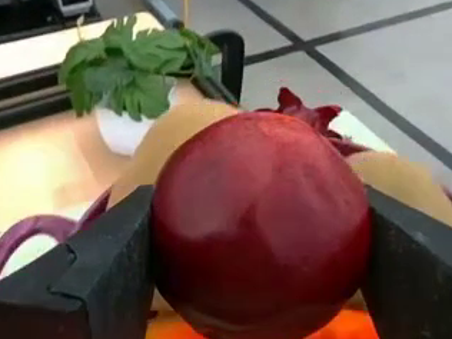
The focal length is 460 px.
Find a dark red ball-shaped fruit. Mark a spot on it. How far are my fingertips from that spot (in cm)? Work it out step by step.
Where the fingertips would meet: pixel (249, 204), depth: about 10.9 cm
Dark red ball-shaped fruit: pixel (258, 200), depth: about 8.3 cm
Forward = object depth - fingertip depth = 8.3 - 10.9 = -2.6 cm
Right of the fingertips: about -0.1 cm
Down from the fingertips: about -0.5 cm
Distance = sqrt(forward^2 + right^2 + down^2) = sqrt((-2.6)^2 + (-0.1)^2 + (-0.5)^2) = 2.6 cm
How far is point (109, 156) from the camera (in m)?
0.49
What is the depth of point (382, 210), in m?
0.09
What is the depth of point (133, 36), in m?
0.43
